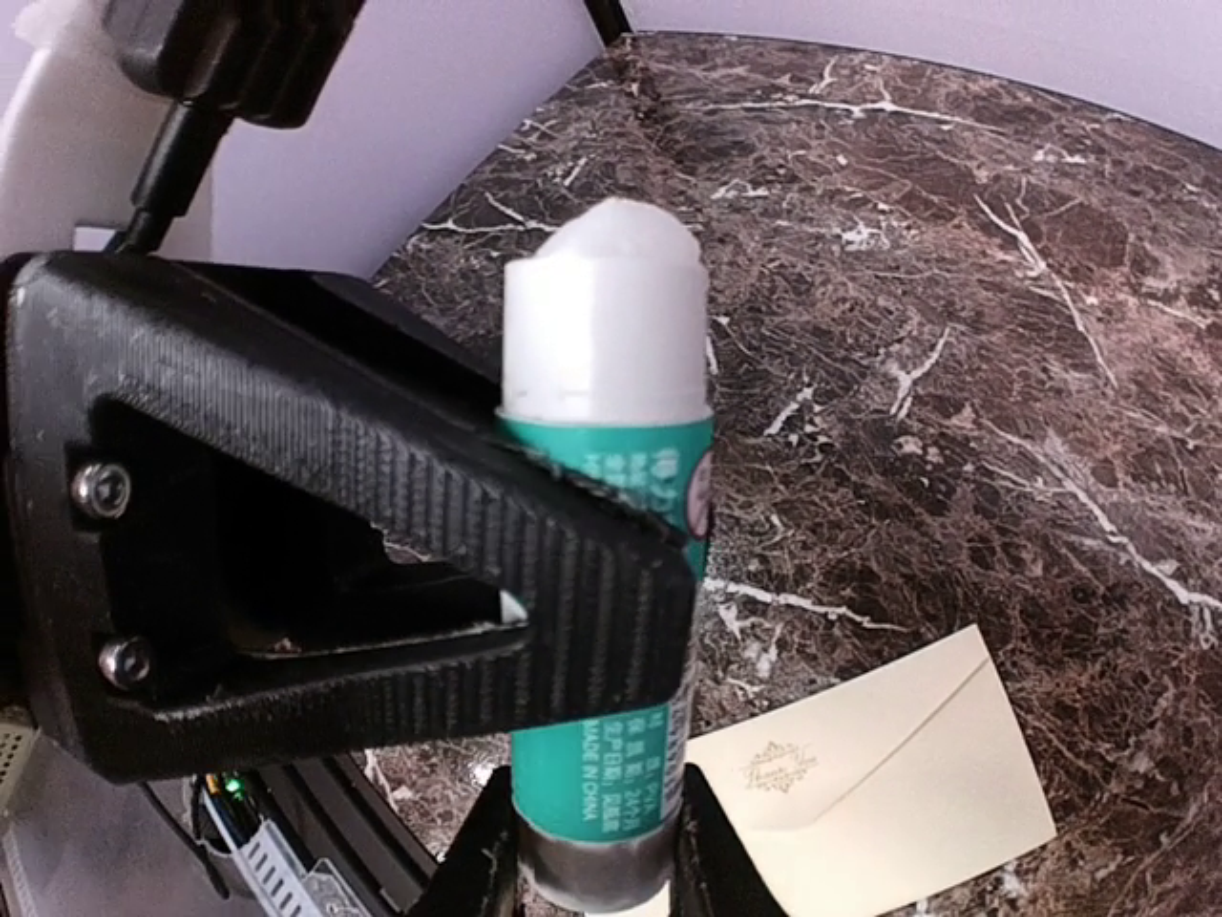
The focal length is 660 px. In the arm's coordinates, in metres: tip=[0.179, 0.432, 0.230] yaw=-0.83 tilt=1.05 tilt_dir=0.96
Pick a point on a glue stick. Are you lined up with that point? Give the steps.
Glue stick: at (608, 306)
Where the gripper would land if lowered vertically: (595, 792)
Gap right in the picture ≈ 0.024 m
Gap up in the picture ≈ 0.036 m
Picture right, in the arm's axes = (cos(yaw), sin(yaw)) = (cos(-0.83), sin(-0.83)) = (0.675, -0.738)
Picture up, in the arm's axes = (-sin(yaw), cos(yaw)) = (0.738, 0.675)
Move = gap right · picture right + gap up · picture up = 0.024 · (0.675, -0.738) + 0.036 · (0.738, 0.675) = (0.043, 0.007) m
Target = tip + move = (0.179, 0.432) + (0.043, 0.007) = (0.222, 0.439) m
Distance to move = √(0.043² + 0.007²) = 0.044 m
Lined up (within 0.02 m)? 0.044 ≥ 0.02, so no
